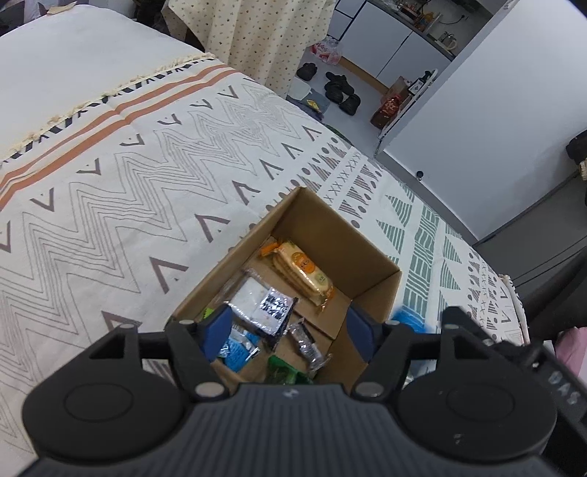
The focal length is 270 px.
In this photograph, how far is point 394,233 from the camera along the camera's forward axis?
493mm

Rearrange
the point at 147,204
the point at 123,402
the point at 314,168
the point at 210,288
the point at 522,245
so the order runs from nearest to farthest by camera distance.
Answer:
the point at 123,402 < the point at 210,288 < the point at 147,204 < the point at 314,168 < the point at 522,245

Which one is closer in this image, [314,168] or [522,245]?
[314,168]

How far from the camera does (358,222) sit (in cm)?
45.9

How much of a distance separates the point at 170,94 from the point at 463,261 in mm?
726

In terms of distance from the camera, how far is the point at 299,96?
1481 mm

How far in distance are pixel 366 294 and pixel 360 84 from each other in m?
2.341

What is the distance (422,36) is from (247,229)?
2537 mm

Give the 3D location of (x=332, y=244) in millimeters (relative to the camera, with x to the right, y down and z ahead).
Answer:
(50, 0, 316)

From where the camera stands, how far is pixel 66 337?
0.192 meters

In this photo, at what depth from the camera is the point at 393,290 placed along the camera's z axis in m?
0.272

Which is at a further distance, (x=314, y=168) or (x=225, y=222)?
(x=314, y=168)

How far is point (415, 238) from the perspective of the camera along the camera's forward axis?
0.514m

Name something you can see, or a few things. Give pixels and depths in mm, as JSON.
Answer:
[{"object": "orange cracker pack", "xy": [301, 273], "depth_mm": 315}, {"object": "open cardboard box", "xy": [367, 252], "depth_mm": 300}, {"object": "floor", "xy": [368, 130], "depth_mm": 1642}]

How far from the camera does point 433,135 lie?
4.116 feet

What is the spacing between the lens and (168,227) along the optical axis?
0.302 meters

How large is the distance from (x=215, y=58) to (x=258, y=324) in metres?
0.647

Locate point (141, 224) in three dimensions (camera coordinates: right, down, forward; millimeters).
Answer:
(-175, -24, 288)
